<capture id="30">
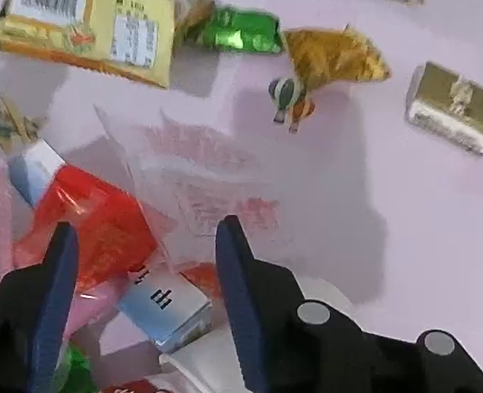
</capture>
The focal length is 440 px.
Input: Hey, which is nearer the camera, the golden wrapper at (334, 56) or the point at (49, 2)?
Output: point at (49, 2)
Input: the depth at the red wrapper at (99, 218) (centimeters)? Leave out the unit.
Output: 19.0
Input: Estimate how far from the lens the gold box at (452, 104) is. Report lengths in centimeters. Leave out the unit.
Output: 30.2
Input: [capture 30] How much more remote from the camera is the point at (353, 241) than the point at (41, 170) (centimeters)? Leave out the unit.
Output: 6.5
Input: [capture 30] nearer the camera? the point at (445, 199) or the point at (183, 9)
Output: point at (445, 199)
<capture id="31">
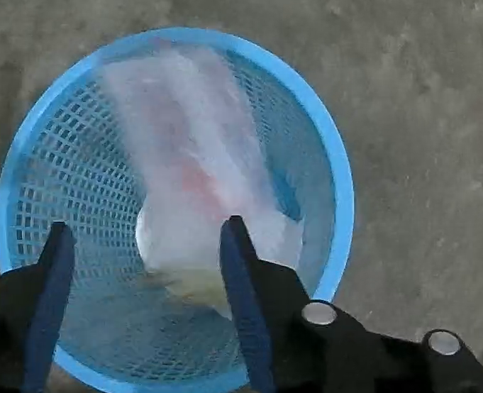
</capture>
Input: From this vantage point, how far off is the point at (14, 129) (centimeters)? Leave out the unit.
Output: 54.2
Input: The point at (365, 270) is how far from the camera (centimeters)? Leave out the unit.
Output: 43.4
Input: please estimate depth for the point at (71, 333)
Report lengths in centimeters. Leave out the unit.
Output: 29.0
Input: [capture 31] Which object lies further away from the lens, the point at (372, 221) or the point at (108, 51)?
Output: point at (372, 221)
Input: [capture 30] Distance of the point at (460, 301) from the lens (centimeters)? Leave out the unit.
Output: 25.8
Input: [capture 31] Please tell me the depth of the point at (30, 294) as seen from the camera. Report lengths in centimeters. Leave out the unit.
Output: 8.3
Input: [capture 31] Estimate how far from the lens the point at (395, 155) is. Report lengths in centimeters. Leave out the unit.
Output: 44.5
